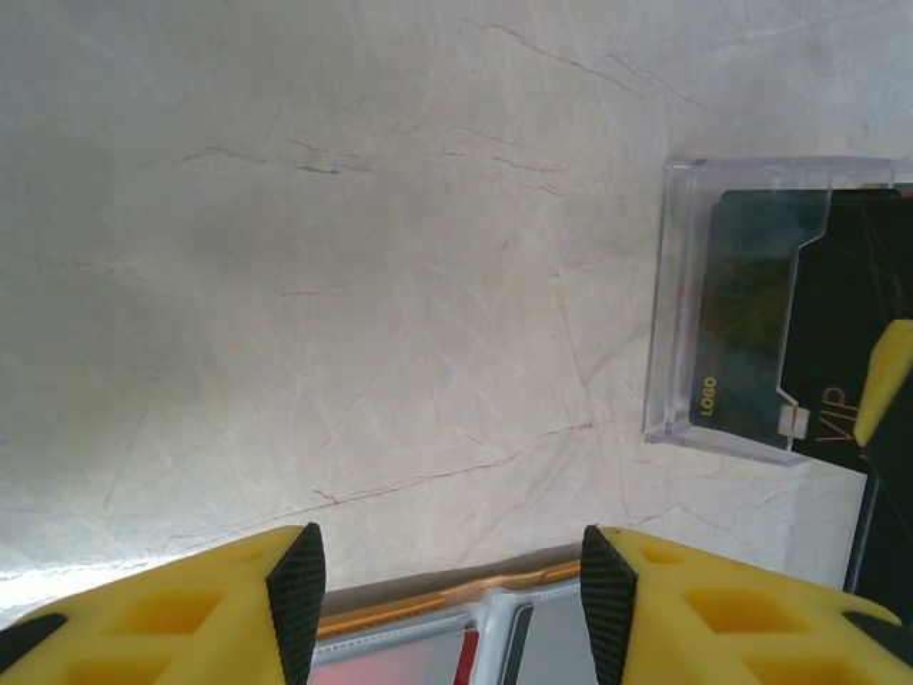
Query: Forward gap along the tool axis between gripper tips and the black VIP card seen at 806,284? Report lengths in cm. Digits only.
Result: 9.1
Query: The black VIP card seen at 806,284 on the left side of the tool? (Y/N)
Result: N
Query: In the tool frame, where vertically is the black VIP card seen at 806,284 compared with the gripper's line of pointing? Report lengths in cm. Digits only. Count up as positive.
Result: +1.5
